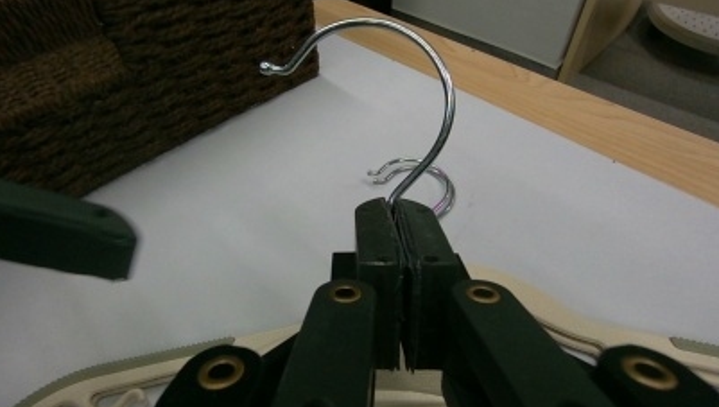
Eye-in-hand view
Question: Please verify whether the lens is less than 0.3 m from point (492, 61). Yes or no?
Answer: no

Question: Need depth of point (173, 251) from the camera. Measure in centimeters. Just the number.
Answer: 23.1

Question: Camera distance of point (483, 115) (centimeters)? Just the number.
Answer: 29.9

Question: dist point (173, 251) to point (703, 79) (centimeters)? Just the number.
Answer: 173.8

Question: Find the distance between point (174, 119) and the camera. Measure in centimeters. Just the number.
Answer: 27.5

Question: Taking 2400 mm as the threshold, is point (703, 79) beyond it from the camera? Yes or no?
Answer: no

